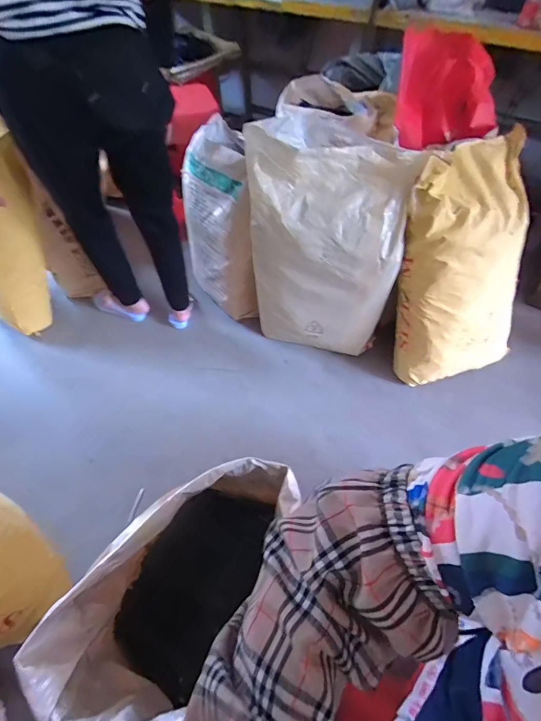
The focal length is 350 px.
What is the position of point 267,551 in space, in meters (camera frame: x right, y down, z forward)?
(-0.002, 0.142, 0.263)

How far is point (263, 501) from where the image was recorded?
0.721 metres

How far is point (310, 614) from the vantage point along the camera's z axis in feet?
0.747

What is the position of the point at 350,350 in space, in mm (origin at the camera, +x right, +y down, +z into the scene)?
(290, -38, 1287)

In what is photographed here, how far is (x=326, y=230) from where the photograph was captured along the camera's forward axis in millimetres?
979

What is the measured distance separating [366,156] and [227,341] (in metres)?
0.758

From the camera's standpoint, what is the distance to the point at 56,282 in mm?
1416

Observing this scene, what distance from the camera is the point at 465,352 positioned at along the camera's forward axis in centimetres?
112.9

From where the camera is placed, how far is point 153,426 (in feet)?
4.149

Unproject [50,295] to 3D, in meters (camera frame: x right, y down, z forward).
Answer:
(-0.867, -0.257, 1.394)

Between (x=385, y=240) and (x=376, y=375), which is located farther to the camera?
(x=376, y=375)

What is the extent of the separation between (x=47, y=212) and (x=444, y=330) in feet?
4.477

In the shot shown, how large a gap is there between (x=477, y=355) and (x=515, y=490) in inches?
44.78

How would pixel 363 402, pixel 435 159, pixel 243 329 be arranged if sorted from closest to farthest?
pixel 435 159
pixel 363 402
pixel 243 329

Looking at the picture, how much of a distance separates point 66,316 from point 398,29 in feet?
5.562

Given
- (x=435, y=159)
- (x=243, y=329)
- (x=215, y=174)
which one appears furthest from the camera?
(x=243, y=329)

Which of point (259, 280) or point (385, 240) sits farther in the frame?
point (259, 280)

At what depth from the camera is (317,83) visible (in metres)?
1.274

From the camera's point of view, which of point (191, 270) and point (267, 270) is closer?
point (267, 270)

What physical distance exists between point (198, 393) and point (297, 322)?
45.2cm

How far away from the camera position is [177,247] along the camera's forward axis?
4.100ft

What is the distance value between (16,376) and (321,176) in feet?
3.869

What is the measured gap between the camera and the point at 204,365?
4.394 ft
